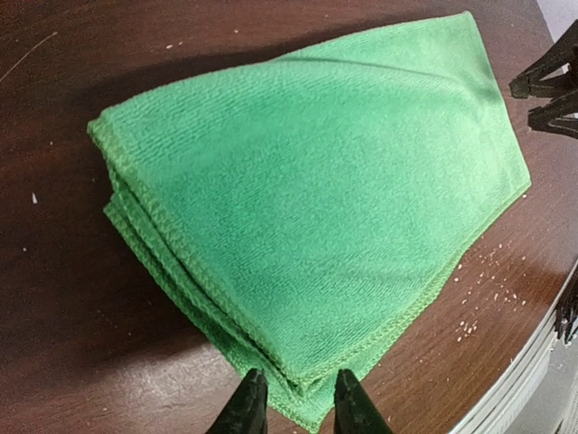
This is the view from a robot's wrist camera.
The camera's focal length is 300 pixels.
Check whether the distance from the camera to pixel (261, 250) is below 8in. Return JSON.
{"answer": true}
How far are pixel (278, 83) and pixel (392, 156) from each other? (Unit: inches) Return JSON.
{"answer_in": 2.9}
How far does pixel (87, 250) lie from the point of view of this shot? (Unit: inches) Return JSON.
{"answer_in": 4.1}
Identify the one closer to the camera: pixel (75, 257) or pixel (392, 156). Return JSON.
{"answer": "pixel (75, 257)"}
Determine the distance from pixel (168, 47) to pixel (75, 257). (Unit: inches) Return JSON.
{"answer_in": 3.9}
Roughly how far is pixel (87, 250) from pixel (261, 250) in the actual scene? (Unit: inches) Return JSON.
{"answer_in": 2.9}
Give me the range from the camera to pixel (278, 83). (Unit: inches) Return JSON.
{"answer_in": 4.1}
